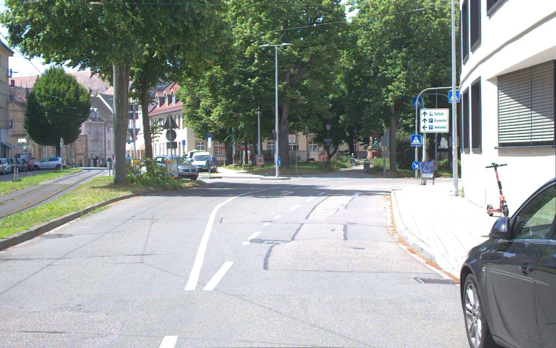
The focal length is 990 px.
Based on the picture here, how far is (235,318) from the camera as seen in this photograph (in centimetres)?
940

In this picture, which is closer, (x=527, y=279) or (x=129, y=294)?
(x=527, y=279)

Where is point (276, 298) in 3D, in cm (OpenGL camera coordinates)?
(1, -140, -1094)

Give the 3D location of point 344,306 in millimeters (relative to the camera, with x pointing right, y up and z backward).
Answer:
(710, -1406, -10322)

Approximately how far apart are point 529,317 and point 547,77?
54.1 feet

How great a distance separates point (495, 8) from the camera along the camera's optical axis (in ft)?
85.6

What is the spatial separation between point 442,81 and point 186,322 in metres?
68.6

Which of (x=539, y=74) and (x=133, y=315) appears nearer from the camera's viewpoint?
(x=133, y=315)

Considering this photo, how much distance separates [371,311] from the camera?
1002 cm

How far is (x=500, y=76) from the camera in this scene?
989 inches

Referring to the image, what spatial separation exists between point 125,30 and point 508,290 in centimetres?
3495

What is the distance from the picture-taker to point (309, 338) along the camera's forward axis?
27.7ft

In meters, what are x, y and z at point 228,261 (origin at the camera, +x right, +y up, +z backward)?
(-0.71, -1.35, -14.75)

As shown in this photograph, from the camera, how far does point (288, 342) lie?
8.25m

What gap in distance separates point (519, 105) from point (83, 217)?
1129cm

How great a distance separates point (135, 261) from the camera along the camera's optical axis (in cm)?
1484

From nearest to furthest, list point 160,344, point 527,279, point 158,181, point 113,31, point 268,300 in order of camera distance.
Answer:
point 527,279, point 160,344, point 268,300, point 113,31, point 158,181

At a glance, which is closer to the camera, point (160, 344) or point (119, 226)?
point (160, 344)

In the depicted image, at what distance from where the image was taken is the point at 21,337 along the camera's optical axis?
854 centimetres

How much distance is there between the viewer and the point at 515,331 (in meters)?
6.66

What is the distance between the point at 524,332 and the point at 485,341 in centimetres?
105

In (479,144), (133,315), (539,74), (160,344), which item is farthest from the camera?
(479,144)

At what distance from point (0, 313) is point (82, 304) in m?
0.85
